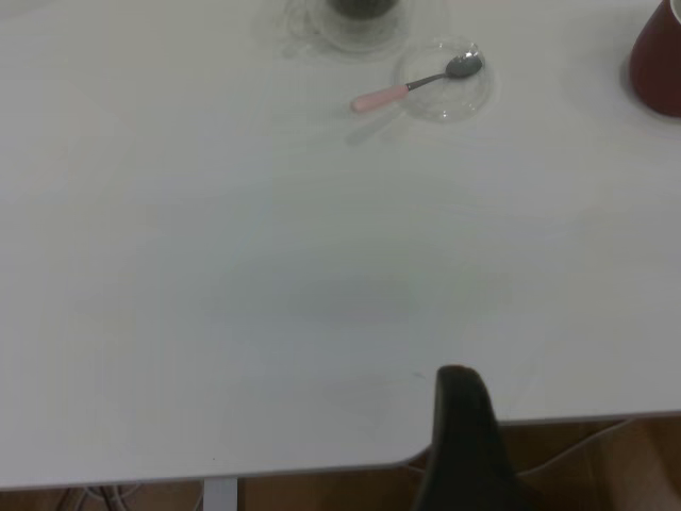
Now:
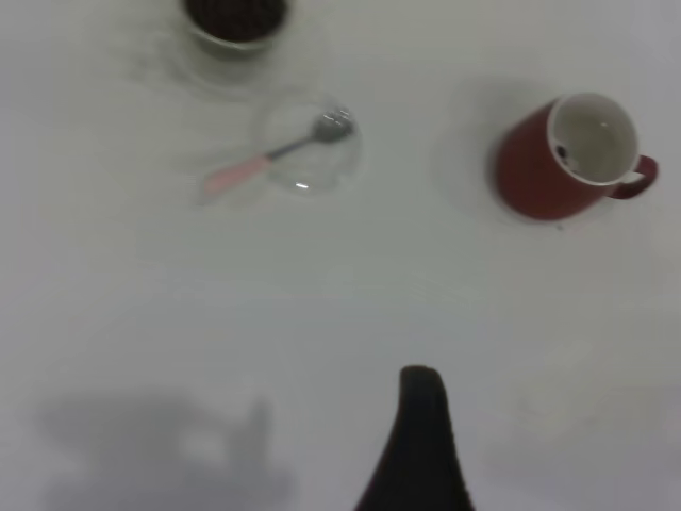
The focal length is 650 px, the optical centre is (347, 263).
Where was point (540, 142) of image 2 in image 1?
[666, 21]
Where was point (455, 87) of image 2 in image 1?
[578, 21]
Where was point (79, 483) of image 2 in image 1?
[271, 364]
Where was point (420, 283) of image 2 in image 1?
[570, 183]
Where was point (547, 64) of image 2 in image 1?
out of view
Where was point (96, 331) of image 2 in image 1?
[276, 241]
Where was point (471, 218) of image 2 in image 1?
[614, 124]
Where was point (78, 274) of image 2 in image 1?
[259, 199]
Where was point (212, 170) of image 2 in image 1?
[362, 112]
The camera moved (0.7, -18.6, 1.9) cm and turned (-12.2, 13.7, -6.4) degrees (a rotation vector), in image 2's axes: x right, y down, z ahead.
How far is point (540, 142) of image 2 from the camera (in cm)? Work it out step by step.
Match in image 1: (666, 21)
Lens distortion: small
Corrected for the turn = (666, 21) rotated by (12.2, -13.7, 6.4) degrees = (543, -90)
Disparity in y = -90 − 142 = -232 px
Pixels from centre = -90 − 263 = -353 px
Depth = (focal length × move down − pixels from centre × move ahead) ÷ disparity = (650 × (-18.6) − (-353) × 1.9) ÷ (-232) = (-12090 − (-670.7)) ÷ (-232) = -11419.3 ÷ (-232) = 49.2 cm
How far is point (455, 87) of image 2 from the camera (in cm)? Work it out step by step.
Match in image 1: (578, 21)
Lens distortion: small
Corrected for the turn = (578, 21) rotated by (12.2, -13.7, 6.4) degrees = (462, -110)
Disparity in y = -110 − 87 = -197 px
Pixels from centre = -110 − 263 = -373 px
Depth = (focal length × move down − pixels from centre × move ahead) ÷ disparity = (650 × (-18.6) − (-373) × 1.9) ÷ (-197) = (-12090 − (-708.7)) ÷ (-197) = -11381.3 ÷ (-197) = 57.8 cm
